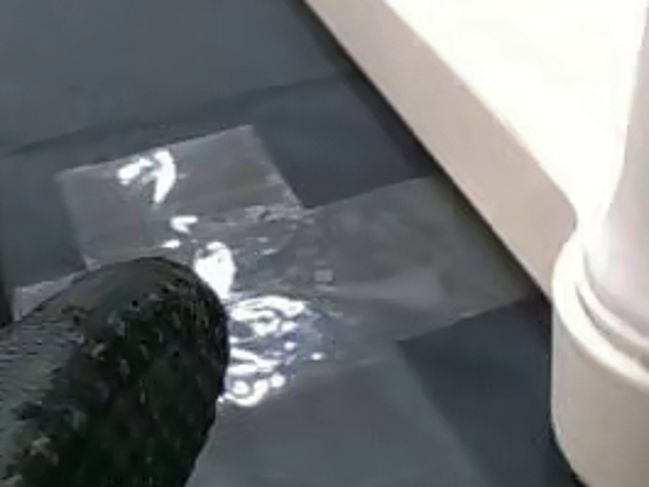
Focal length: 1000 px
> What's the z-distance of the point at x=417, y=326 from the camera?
approx. 223 millimeters
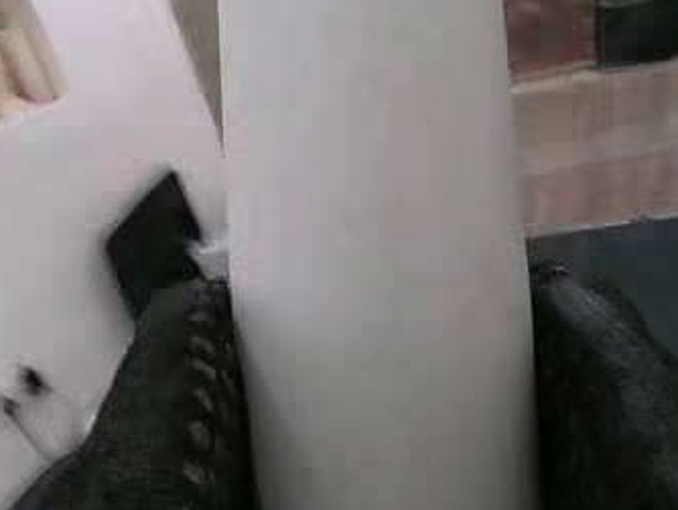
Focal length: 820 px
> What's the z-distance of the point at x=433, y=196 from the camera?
approx. 76 millimeters
